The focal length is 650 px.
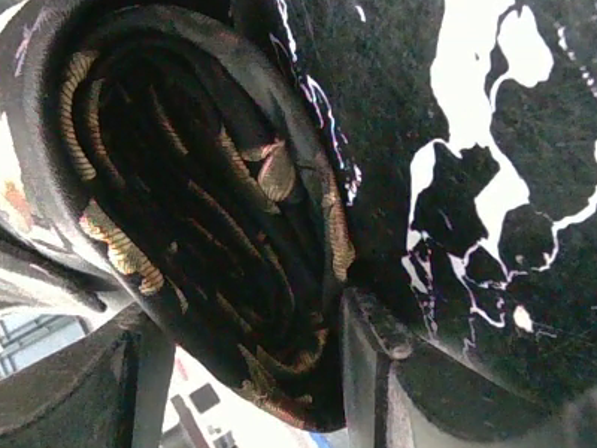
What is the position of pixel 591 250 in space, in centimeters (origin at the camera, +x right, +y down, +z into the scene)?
(3.5, 0.3, 7.7)

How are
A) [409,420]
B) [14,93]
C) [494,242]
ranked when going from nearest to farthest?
[409,420] < [494,242] < [14,93]

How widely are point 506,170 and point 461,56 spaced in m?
0.016

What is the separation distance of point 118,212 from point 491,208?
0.064 meters

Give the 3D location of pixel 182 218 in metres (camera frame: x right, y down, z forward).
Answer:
(-0.023, -0.001, 0.129)

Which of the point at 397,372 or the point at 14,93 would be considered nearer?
the point at 397,372

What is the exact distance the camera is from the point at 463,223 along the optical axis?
0.324 ft

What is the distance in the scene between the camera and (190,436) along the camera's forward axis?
101.3 cm

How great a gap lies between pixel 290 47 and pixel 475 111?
0.049m

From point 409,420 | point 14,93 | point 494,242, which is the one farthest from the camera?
point 14,93

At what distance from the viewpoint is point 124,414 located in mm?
98

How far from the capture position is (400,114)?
9.9 cm

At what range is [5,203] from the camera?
0.439 feet

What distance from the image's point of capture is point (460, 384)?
8.7cm

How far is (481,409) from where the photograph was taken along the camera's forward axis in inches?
2.95

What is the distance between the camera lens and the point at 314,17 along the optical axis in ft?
0.355

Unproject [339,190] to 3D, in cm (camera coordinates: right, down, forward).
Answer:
(0.9, -0.7, 13.6)

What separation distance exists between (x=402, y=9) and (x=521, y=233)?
34 mm

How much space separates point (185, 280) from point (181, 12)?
0.164 feet

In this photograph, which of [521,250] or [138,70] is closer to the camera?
[521,250]

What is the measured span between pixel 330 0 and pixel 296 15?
1.4cm

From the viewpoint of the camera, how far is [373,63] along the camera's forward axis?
9.9cm

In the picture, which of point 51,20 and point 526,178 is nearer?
point 526,178
